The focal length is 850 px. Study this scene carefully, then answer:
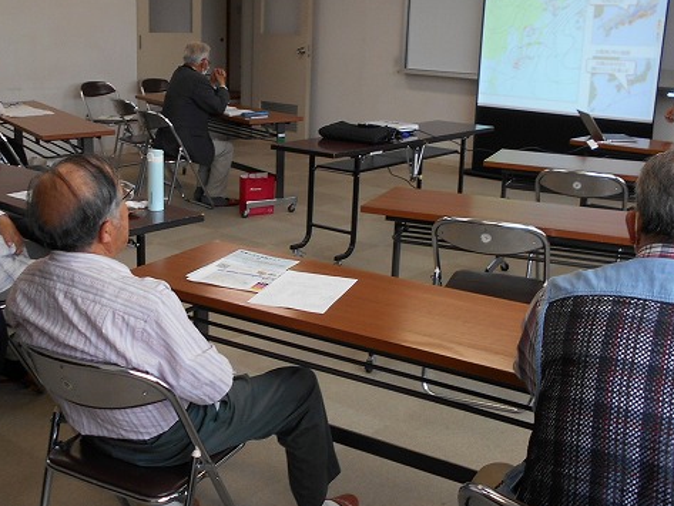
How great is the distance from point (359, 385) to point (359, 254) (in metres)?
1.85

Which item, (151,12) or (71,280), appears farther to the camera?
(151,12)

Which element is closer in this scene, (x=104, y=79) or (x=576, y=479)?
(x=576, y=479)

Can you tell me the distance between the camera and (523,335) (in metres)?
1.49

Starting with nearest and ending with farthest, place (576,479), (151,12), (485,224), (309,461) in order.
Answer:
(576,479) < (309,461) < (485,224) < (151,12)

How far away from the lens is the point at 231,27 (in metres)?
10.7

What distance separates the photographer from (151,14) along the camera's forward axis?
8.54m

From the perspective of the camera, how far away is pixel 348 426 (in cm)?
300

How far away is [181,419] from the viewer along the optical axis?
174 centimetres

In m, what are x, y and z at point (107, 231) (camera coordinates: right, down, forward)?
(-0.50, -0.05, 1.82)

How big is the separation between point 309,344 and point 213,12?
7.83m

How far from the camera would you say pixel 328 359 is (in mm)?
3462

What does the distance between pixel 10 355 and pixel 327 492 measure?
1.35 metres

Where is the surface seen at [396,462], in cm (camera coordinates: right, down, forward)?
(17, 60, 248)

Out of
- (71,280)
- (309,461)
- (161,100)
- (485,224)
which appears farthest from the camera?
(161,100)

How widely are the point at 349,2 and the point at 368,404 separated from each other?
253 inches

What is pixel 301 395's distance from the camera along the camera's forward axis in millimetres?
2071

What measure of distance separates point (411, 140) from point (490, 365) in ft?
11.8

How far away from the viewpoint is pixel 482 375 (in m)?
1.79

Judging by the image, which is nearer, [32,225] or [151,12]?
[32,225]

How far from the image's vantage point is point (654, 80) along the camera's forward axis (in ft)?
22.5

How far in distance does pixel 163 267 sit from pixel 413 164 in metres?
3.34

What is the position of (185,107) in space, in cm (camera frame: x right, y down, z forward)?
(-105, -101, 584)
